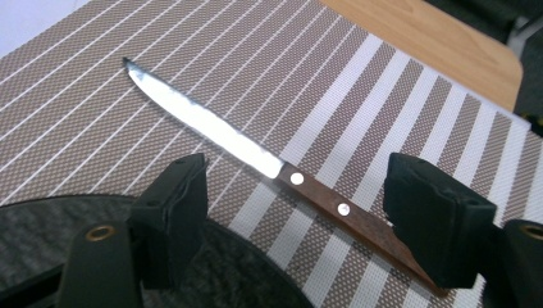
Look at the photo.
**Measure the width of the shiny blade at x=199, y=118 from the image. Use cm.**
1.3cm

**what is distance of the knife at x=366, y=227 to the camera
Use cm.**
13.5cm

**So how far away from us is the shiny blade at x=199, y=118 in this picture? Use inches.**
6.1in

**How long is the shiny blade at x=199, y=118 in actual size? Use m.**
0.105m

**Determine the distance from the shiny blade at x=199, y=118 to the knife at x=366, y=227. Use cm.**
10.4cm

